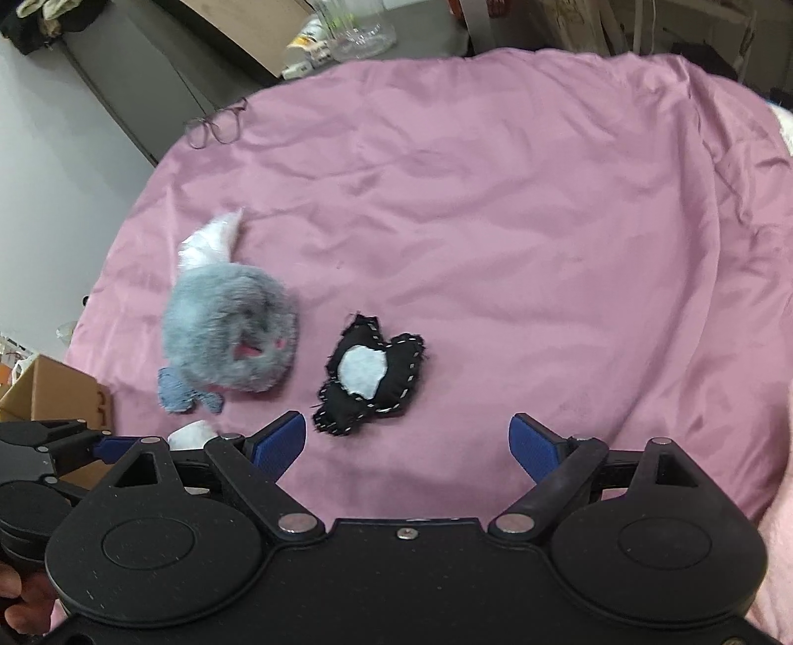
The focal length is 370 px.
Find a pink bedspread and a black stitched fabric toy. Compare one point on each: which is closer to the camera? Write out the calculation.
Pink bedspread: pixel (576, 227), depth ≈ 22.0 cm
Black stitched fabric toy: pixel (372, 375), depth ≈ 19.0 cm
Compare the depths: 19.0 < 22.0
Answer: black stitched fabric toy
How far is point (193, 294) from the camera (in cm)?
17.9
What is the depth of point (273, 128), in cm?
38.5
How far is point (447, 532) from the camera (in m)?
0.056
